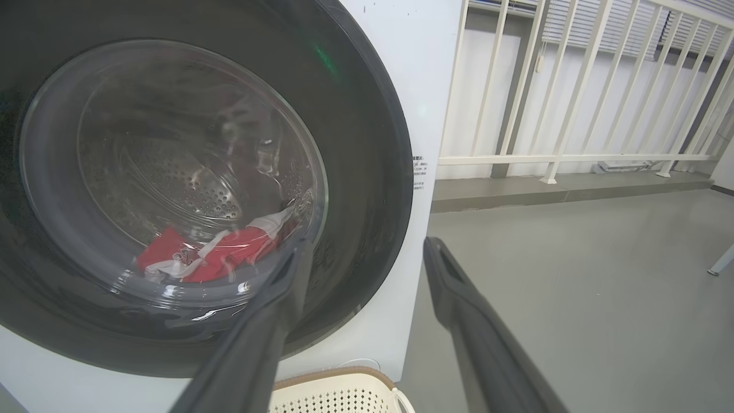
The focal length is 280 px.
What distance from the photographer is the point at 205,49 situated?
236 millimetres

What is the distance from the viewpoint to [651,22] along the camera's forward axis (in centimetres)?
128.9

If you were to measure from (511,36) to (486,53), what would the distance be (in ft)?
0.464

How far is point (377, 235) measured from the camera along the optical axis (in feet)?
1.089

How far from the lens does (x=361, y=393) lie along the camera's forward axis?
18.02 inches

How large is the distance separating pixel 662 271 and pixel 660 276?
2.00 inches

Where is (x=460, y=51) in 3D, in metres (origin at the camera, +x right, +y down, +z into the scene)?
(0.402, -0.612, 1.171)

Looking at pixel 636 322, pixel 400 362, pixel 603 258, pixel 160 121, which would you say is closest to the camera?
pixel 160 121

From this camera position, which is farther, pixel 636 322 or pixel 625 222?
pixel 625 222

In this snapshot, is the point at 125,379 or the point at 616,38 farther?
the point at 616,38

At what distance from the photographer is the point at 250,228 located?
0.421m

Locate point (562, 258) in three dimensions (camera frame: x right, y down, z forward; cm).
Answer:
(70.5, 21.6, 98.5)

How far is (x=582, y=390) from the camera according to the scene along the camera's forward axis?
561 mm

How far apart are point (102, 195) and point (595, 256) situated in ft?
4.442

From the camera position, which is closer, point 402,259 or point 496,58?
point 402,259

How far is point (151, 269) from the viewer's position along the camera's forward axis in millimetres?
358

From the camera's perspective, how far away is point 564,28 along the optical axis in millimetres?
1200

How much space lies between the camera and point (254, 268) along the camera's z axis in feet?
1.317

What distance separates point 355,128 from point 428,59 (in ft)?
0.385

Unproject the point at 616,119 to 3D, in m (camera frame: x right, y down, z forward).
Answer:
(1.351, -0.419, 1.457)

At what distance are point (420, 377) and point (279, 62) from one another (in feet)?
2.062

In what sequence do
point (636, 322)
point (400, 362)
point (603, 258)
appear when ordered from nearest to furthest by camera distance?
point (400, 362) < point (636, 322) < point (603, 258)

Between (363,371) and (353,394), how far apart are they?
0.050 meters
